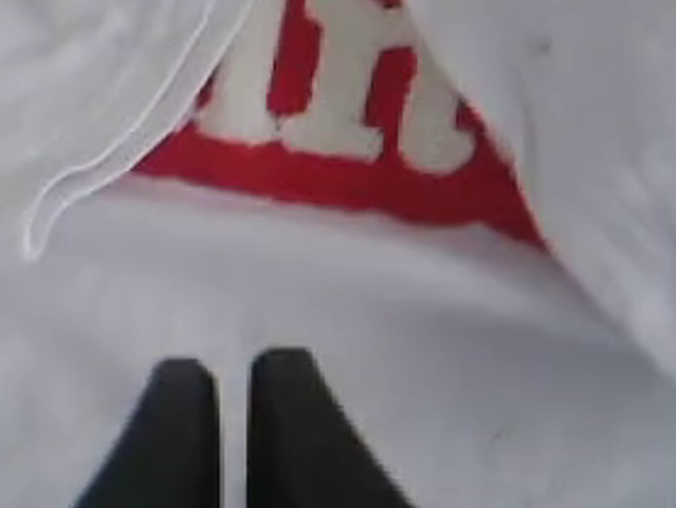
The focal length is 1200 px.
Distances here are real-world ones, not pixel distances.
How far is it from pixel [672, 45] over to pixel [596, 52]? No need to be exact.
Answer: 15 mm.
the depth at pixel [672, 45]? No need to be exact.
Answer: 244 mm.
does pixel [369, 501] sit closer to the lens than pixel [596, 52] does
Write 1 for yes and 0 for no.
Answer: 1
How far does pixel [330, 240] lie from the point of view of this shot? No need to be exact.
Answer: 292 mm.
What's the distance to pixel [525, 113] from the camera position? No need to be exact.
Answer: 262 mm.
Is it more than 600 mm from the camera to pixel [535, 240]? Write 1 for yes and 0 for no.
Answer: 0
